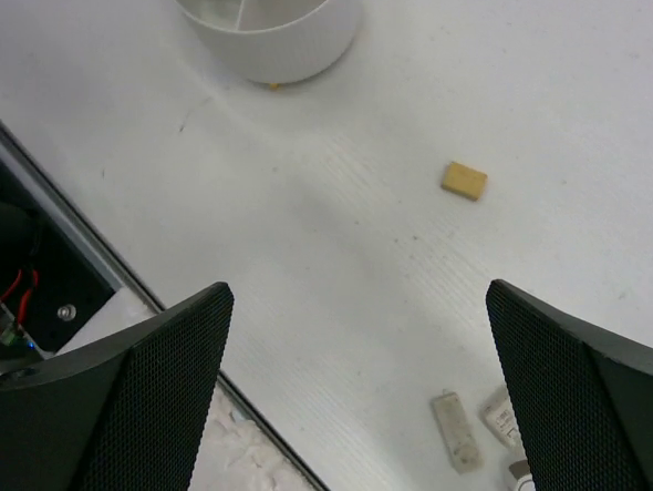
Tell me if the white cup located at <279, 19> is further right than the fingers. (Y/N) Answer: N
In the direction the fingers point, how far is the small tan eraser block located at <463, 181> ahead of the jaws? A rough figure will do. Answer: 0.18 m
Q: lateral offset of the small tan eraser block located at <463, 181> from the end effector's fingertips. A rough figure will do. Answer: Right 0.08 m
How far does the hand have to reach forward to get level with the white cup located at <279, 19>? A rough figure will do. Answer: 0.25 m
